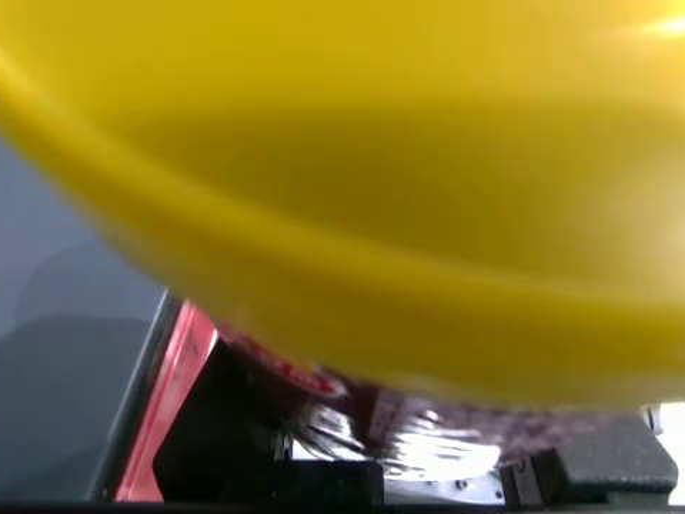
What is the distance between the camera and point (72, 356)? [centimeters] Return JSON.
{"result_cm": 22.0}
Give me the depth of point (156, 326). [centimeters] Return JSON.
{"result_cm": 23.9}
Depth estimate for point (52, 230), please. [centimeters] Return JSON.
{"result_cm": 24.7}
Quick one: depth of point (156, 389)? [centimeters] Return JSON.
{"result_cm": 22.5}
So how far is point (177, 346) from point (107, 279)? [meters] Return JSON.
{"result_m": 0.052}
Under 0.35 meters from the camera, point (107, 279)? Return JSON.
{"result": true}
